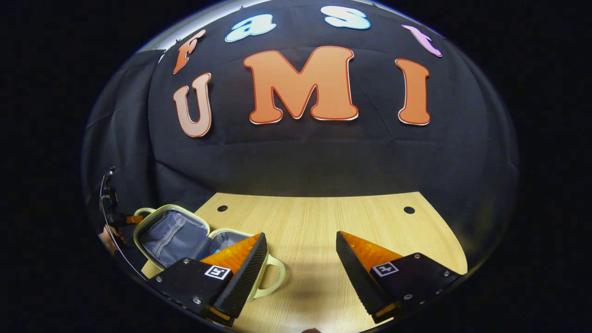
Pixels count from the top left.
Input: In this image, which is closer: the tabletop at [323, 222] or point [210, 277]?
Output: point [210, 277]
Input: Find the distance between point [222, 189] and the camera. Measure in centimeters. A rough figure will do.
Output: 69
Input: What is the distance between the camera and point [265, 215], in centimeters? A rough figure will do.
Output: 58
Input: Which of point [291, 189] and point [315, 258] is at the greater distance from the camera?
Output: point [291, 189]
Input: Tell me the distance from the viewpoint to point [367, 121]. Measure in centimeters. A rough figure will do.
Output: 42
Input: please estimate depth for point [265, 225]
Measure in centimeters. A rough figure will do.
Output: 53
